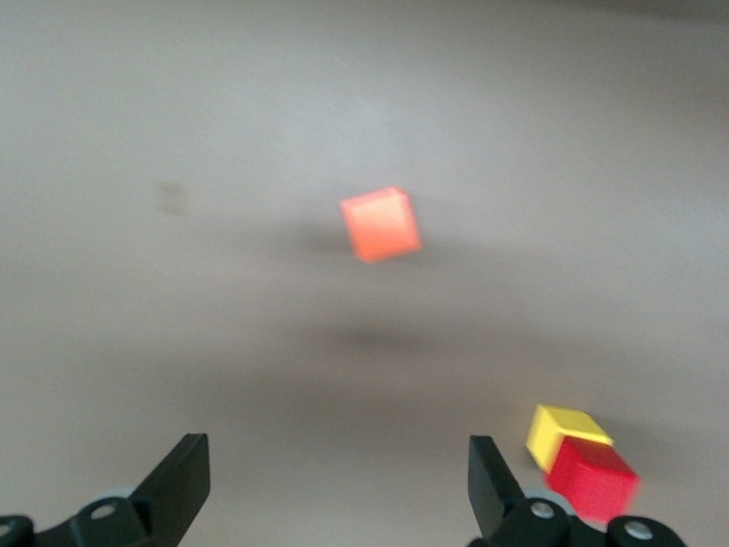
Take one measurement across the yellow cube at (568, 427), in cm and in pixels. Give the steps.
True size ≈ 7.0 cm
Edges: (526, 446), (591, 418)
Size in the image = √((591 − 526)² + (446 − 418)²) = 71 px
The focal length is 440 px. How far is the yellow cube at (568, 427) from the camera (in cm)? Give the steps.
Distance from the camera = focal length × true size ÷ size in the image = 440 × 7.0 ÷ 71 = 43.4 cm
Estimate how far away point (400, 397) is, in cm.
44.8
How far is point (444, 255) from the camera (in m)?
0.419
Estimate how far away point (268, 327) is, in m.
0.433
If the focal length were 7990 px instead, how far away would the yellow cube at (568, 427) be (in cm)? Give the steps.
Distance from the camera = focal length × true size ÷ size in the image = 7990 × 7.0 ÷ 71 = 787.7 cm
